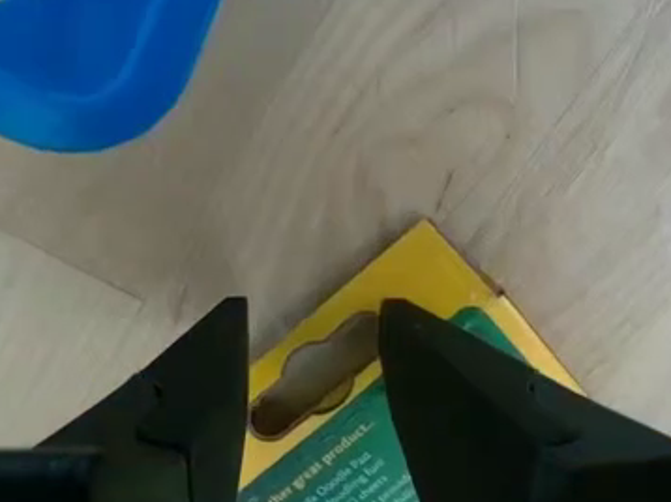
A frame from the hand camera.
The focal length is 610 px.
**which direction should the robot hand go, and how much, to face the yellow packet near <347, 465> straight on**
6 millimeters to the right and 30 millimeters down, then it's aligned.

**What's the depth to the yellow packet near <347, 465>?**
116 millimeters from the camera.

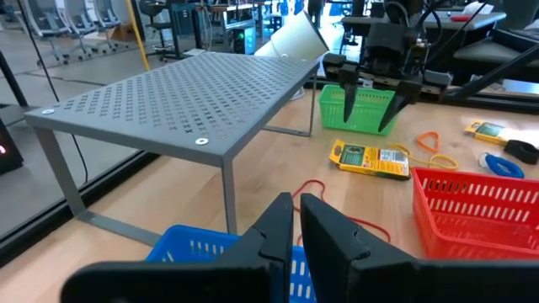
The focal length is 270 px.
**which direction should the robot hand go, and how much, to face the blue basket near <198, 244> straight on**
74 millimeters to the left and 98 millimeters down, then it's aligned.

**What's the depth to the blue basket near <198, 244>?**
234 millimeters from the camera.

